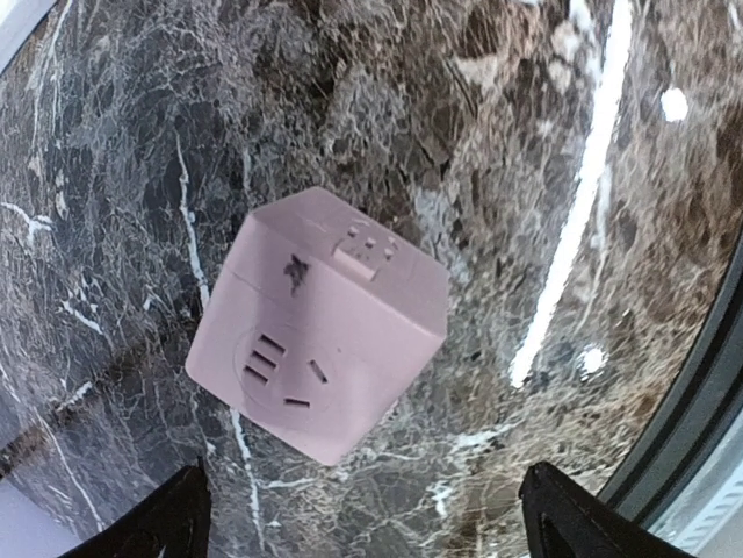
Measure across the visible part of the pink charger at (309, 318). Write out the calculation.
Actual size ≈ 5.6 cm
Edges: (224, 265), (410, 382)
Apparent size = √((410 − 224)² + (382 − 265)²) = 220 px
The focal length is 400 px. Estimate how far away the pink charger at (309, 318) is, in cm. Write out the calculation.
Depth = focal length × actual size ÷ apparent size = 400 × 5.6 ÷ 220 = 10.2 cm
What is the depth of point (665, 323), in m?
0.133
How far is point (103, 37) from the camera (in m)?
0.143
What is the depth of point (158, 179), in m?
0.161
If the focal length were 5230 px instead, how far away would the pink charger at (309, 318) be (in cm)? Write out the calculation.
Depth = focal length × actual size ÷ apparent size = 5230 × 5.6 ÷ 220 = 133.1 cm
